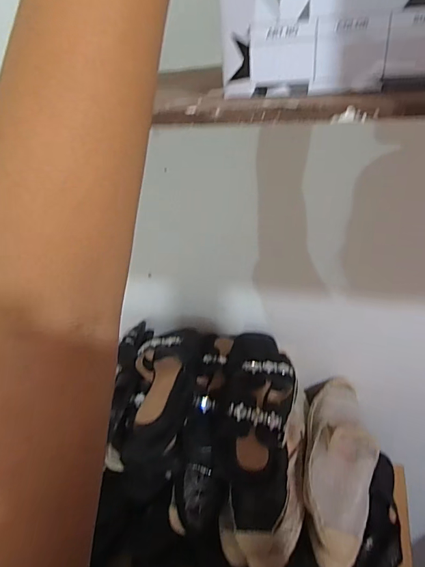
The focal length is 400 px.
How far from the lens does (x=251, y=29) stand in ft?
0.758

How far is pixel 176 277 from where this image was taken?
0.753m

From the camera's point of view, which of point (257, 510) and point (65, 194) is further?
point (257, 510)

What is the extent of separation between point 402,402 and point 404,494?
0.206 m

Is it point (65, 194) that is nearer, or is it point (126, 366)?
point (65, 194)

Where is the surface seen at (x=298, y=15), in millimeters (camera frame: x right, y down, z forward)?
(48, -150, 222)

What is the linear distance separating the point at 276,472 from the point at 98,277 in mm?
519

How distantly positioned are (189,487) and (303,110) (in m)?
0.563

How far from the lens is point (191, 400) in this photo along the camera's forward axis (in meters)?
0.619

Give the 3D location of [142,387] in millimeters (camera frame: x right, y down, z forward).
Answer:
(-113, 168, 640)

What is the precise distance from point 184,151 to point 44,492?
592 mm

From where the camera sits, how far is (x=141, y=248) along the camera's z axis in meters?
0.728

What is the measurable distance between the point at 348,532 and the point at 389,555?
7.02 inches

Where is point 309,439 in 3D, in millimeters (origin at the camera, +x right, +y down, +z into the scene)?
(160, 256, 652)

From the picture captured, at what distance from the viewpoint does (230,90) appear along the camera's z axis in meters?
0.251

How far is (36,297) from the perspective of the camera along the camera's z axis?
132 millimetres

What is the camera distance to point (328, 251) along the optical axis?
0.617 m

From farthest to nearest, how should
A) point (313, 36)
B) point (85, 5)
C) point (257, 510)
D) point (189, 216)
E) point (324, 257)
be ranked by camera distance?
point (189, 216), point (324, 257), point (257, 510), point (313, 36), point (85, 5)

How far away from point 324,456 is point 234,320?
0.281m

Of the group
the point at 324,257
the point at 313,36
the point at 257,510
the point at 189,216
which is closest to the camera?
the point at 313,36

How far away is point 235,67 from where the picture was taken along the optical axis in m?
0.243

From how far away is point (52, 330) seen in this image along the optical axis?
0.136 meters

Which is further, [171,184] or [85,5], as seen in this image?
[171,184]
